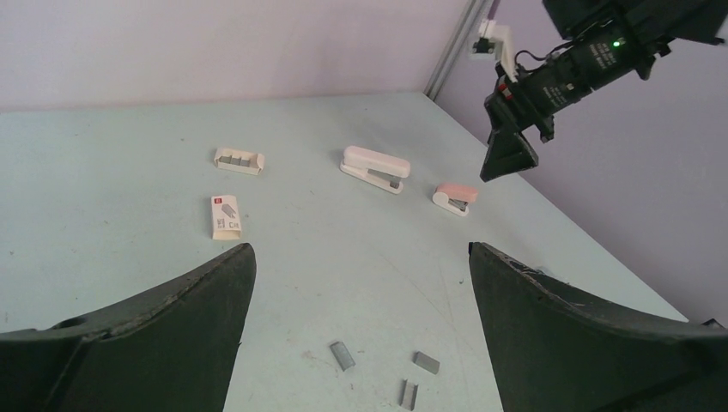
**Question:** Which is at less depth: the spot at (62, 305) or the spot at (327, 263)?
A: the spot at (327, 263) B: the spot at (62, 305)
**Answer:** B

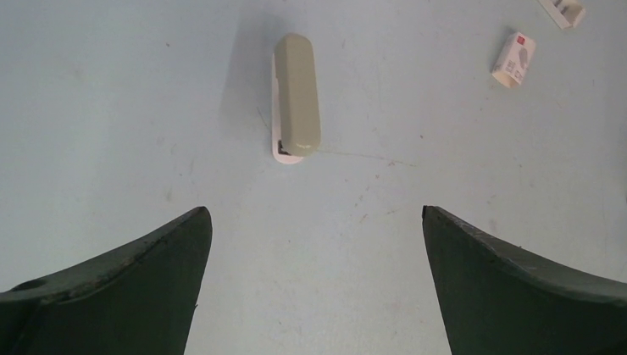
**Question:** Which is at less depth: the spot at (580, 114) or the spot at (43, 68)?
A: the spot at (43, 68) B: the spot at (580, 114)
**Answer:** A

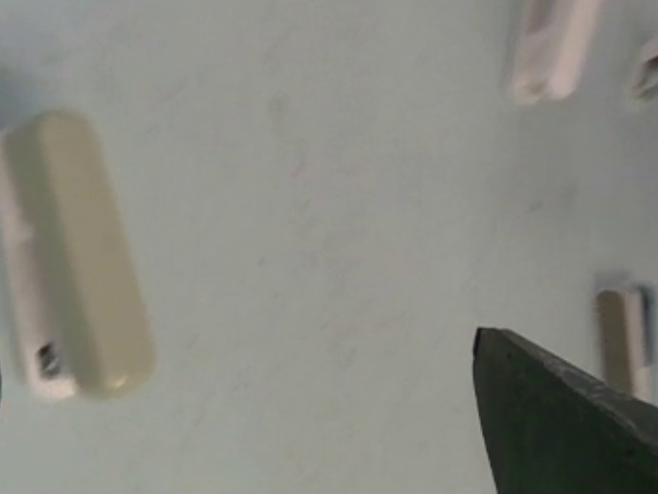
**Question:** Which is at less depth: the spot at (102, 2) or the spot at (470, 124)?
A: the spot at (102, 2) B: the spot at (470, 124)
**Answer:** A

